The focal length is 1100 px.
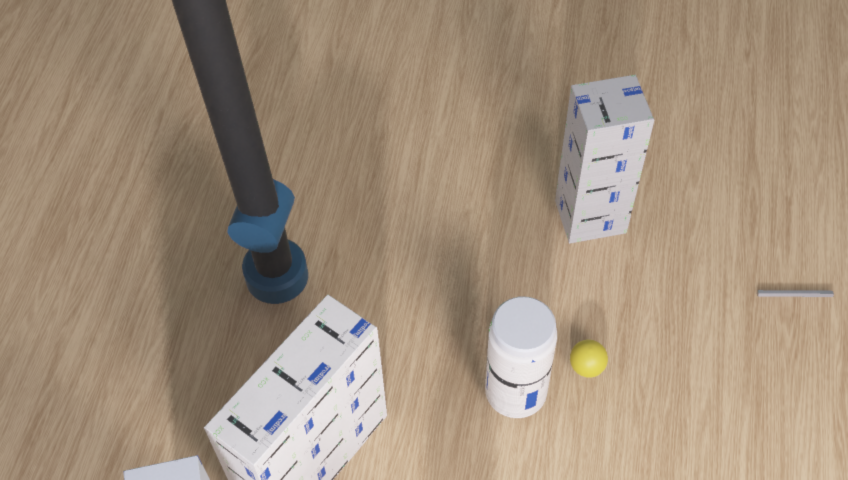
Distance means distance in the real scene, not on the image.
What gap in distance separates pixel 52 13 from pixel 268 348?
1.985 ft

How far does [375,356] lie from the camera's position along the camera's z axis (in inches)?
40.04

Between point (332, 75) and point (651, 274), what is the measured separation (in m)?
0.479

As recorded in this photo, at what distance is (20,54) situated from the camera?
143.0 cm

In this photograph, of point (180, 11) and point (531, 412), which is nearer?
point (180, 11)

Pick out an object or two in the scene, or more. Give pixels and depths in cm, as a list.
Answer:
- box [305,402]: 94.1 cm
- jar [520,356]: 102.2 cm

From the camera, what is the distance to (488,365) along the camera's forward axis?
108.5 cm

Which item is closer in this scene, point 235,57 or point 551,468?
point 235,57

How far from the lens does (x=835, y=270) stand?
122.8 cm

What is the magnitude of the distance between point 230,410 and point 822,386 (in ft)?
2.040

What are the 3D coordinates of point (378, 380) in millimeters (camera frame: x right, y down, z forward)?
(-44, 136, 1060)

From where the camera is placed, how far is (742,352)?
117.4 cm

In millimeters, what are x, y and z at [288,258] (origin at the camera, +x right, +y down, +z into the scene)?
(-147, 20, 1187)

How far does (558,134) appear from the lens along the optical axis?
134.1 centimetres

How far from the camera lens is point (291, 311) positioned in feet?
3.977

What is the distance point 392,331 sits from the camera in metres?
1.196

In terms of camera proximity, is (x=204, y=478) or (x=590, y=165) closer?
(x=204, y=478)

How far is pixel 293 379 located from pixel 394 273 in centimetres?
30.6
